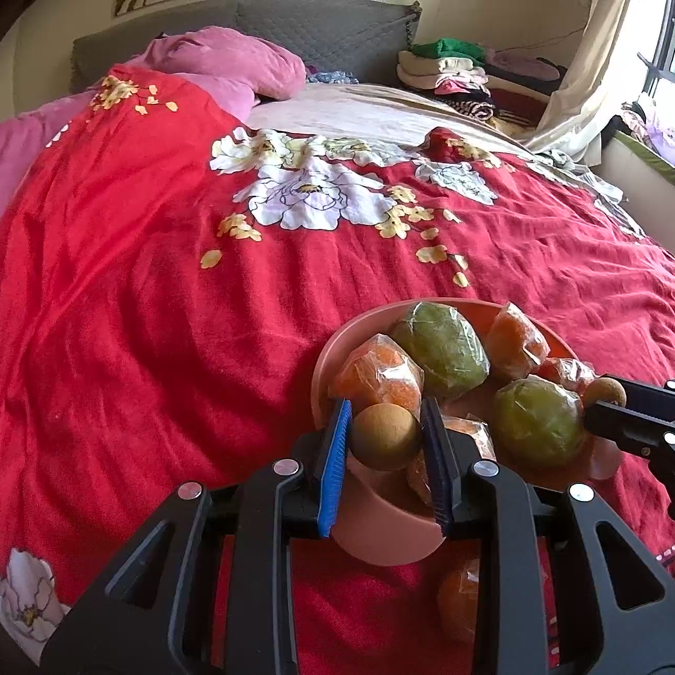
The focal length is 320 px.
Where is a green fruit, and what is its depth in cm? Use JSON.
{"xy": [434, 334], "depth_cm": 15.1}
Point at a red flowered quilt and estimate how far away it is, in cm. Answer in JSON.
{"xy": [177, 258], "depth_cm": 18.5}
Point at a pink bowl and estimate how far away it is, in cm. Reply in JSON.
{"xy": [382, 526], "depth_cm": 10.1}
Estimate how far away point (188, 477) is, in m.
0.109
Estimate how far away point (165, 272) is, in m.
0.174
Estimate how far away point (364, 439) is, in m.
0.106
